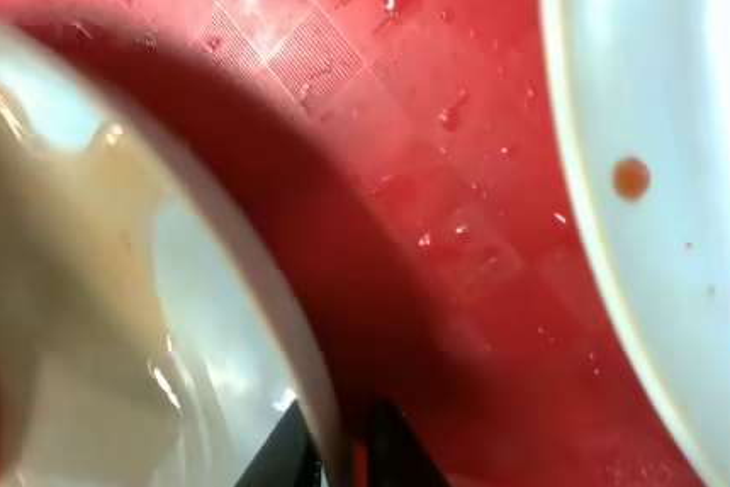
To aim the arm at the plate @ (724, 172), jog it 5 centimetres to the right and 5 centimetres up.
